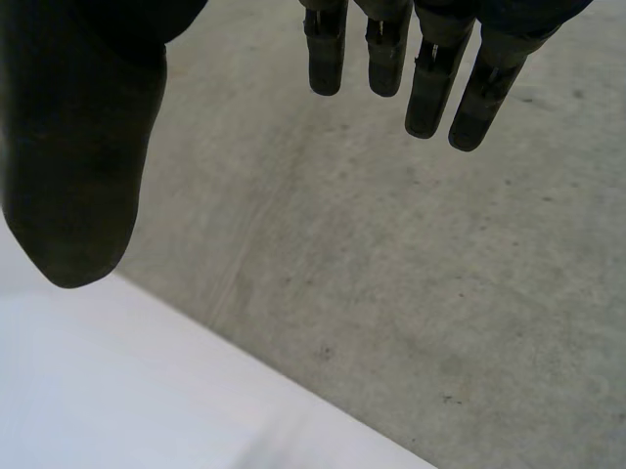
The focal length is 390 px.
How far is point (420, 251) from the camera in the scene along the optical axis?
604 millimetres

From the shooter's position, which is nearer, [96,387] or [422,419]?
[96,387]

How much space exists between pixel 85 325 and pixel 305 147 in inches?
17.04

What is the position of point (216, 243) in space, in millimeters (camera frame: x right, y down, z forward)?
(-167, 23, 696)

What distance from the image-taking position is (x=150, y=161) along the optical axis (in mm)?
727

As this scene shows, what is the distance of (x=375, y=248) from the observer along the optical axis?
2.039 ft

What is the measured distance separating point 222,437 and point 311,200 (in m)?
0.369

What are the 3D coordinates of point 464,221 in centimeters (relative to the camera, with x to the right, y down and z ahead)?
(23.5, -1.5, 58.5)

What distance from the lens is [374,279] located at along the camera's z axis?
2.045 ft

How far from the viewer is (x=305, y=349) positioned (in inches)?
25.86

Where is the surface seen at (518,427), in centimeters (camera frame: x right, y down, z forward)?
(31.4, 29.5, 57.3)

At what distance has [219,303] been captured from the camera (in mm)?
697

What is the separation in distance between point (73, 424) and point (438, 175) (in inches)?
22.23

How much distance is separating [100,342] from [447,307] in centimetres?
51.0

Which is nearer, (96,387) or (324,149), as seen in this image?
(96,387)

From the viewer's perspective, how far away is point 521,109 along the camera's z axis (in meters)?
0.559

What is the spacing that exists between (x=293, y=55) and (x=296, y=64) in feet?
0.058

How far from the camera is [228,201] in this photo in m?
0.687

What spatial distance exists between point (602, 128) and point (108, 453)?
0.729 m

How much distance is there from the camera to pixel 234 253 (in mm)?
687
